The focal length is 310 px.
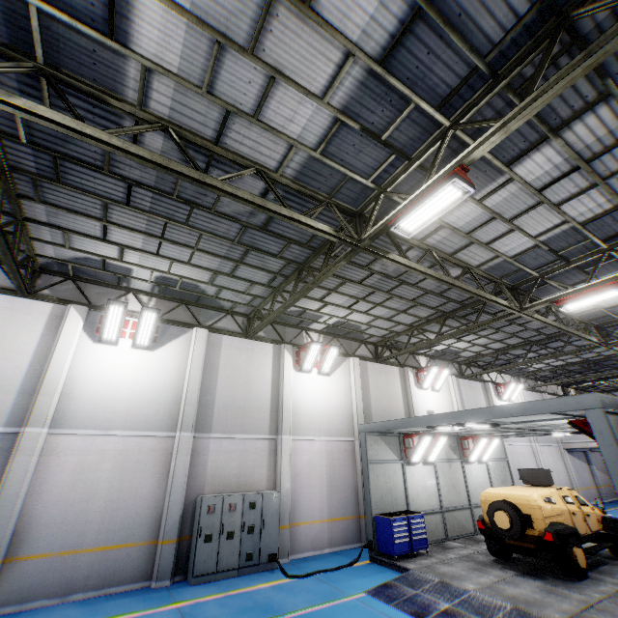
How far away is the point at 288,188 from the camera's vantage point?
7.28 metres

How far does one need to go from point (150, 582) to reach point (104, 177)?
11146 millimetres

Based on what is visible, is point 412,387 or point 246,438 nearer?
point 246,438

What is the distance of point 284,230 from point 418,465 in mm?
11479

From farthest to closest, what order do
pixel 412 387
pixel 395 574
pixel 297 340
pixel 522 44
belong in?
pixel 412 387 > pixel 297 340 > pixel 395 574 > pixel 522 44

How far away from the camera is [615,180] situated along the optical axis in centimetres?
734

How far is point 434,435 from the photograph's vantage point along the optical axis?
1279cm

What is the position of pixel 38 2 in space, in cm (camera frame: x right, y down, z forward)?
(-382, -433, 436)

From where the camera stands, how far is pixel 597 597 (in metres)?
7.47

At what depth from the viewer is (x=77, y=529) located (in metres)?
8.60

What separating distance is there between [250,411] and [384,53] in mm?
11634

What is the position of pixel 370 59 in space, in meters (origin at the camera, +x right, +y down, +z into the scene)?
(1.00, -4.05, 5.02)

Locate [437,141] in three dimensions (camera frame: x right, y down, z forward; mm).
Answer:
(2596, -3374, 6223)

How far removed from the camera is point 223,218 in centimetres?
841

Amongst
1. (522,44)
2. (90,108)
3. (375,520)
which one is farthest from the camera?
(375,520)

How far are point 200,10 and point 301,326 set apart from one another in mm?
12060

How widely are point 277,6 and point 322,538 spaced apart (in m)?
15.3

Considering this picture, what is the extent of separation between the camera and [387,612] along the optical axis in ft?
23.9

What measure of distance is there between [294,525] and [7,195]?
1343 cm

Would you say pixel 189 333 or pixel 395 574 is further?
pixel 189 333

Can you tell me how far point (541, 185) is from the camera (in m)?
7.48

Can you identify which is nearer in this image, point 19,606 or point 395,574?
point 19,606

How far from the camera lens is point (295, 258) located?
1011cm
